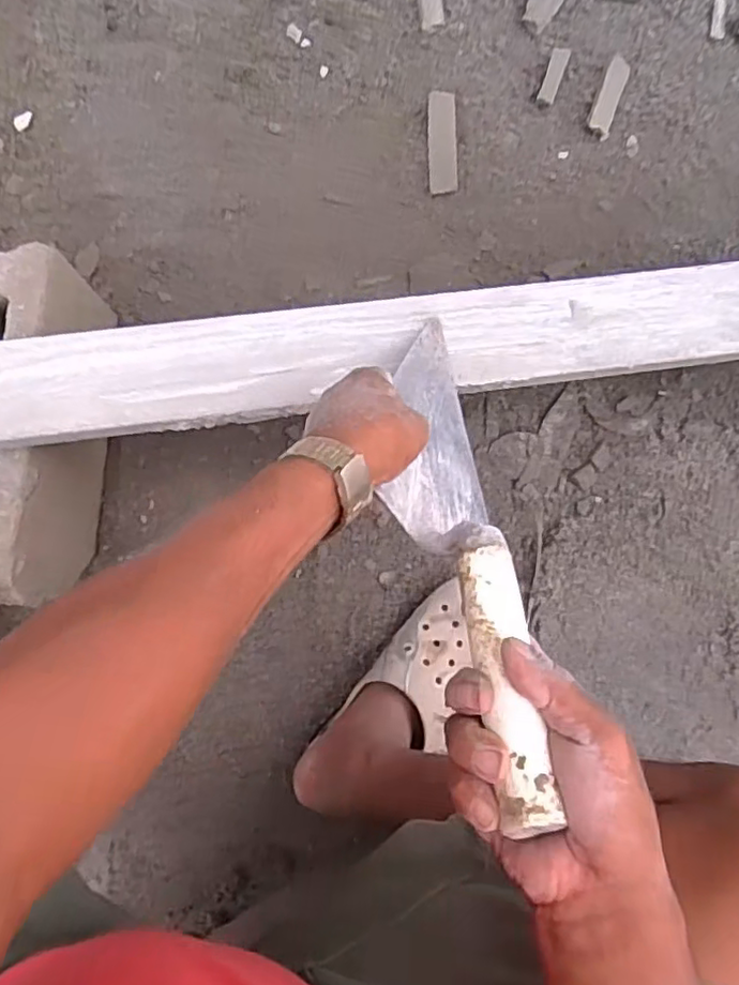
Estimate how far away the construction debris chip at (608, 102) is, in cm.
73.8
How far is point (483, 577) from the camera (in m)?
0.381
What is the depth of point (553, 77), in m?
0.727
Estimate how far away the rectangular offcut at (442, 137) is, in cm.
72.1
